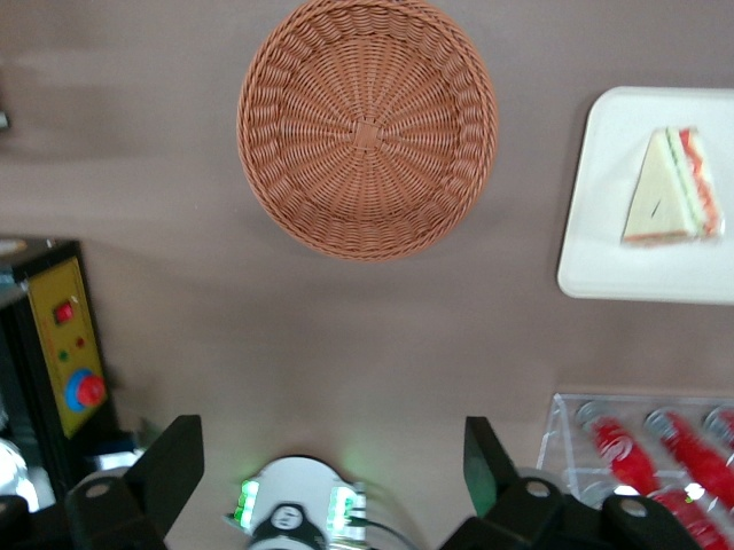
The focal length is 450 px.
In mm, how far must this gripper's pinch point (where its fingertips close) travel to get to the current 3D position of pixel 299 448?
625

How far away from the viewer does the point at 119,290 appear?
64.1 cm

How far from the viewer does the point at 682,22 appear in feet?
1.630

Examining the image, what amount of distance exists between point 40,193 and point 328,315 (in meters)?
0.420

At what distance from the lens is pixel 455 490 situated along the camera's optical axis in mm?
760

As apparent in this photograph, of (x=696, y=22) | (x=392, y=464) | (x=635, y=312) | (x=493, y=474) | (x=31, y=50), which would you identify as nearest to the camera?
(x=493, y=474)

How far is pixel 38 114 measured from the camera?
0.555 m

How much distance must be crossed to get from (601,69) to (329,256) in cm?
40.1

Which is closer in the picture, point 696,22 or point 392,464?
point 696,22

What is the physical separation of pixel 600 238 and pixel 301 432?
1.753 ft

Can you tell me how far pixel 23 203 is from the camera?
1.962ft

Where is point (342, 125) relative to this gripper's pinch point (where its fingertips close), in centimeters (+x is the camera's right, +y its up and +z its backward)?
(-2.1, 23.9, -37.1)

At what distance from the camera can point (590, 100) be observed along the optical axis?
528 millimetres

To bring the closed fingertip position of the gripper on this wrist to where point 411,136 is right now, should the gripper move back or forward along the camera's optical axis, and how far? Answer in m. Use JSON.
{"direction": "forward", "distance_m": 0.372}

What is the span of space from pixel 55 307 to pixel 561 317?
2.241 ft

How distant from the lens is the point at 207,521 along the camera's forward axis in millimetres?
805

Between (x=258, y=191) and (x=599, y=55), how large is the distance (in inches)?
16.79

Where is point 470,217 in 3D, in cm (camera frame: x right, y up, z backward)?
(13.2, 8.4, -58.5)

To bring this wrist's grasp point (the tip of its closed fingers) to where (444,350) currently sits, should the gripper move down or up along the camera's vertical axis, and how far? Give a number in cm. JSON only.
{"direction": "down", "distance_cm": 5.0}

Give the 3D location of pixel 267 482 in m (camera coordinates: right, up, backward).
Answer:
(-0.163, -0.322, -0.705)

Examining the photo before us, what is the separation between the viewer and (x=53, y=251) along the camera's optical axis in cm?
56.6

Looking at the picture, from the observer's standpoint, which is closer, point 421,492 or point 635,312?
point 635,312

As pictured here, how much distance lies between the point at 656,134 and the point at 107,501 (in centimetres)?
63.7

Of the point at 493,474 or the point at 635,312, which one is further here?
the point at 635,312

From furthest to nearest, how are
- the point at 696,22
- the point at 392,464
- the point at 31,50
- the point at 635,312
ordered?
the point at 392,464 → the point at 635,312 → the point at 31,50 → the point at 696,22

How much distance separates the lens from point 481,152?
50.5 centimetres

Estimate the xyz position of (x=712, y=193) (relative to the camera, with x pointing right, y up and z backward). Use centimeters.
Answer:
(37.7, 9.7, -48.7)
